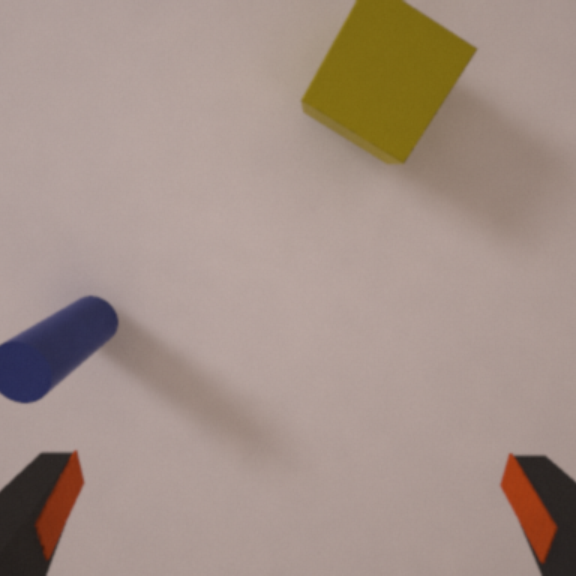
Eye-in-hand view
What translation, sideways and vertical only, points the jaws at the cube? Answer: The move is 1.7 inches to the right and 3.0 inches up.
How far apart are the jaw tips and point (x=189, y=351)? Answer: 8.0 inches away.
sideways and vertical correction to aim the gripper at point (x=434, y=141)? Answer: Correction is 3.2 inches to the right and 1.7 inches up.
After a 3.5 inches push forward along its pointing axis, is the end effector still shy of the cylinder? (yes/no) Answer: Yes
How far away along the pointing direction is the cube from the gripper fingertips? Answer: Approx. 5.6 inches.
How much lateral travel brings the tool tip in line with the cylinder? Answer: Roughly 4.4 inches to the left.
